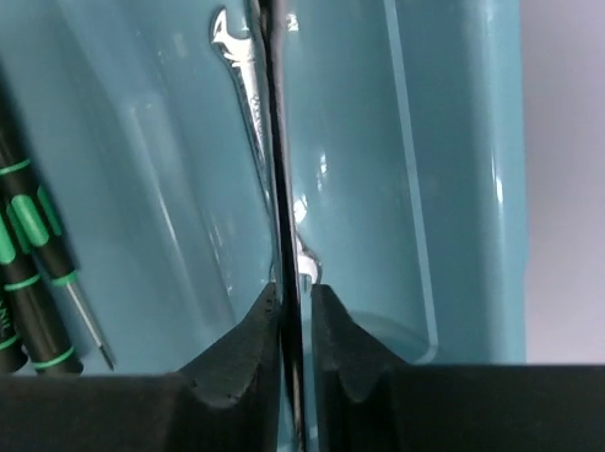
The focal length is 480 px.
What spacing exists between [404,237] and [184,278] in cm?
11.0

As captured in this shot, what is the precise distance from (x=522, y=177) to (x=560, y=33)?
7.2 centimetres

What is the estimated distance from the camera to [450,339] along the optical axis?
0.244m

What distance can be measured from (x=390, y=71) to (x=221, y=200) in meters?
0.091

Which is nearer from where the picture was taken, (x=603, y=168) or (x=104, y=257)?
(x=104, y=257)

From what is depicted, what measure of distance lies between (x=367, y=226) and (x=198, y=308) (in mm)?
93

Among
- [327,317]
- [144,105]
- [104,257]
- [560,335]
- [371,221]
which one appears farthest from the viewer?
[560,335]

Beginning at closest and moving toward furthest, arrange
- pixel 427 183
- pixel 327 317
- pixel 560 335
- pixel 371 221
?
pixel 327 317, pixel 427 183, pixel 371 221, pixel 560 335

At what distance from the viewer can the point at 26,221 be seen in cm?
17.3

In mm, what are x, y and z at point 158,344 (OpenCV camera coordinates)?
(-63, 52, 211)

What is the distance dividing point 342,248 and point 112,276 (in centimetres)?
10.9

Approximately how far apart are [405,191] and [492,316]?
0.070 meters

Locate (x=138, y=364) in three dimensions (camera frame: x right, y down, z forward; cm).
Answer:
(-7.3, 6.1, 21.4)

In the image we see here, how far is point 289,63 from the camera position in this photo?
0.210 meters

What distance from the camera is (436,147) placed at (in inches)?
8.10

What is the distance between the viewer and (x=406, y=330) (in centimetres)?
25.5

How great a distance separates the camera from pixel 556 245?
0.840 ft

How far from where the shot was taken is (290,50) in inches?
8.20

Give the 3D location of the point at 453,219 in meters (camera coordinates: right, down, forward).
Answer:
(0.067, -0.003, 0.214)

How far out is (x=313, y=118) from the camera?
22.0cm

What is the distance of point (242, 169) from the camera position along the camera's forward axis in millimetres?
208

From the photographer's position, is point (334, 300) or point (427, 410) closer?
point (427, 410)

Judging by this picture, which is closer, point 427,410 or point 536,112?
point 427,410
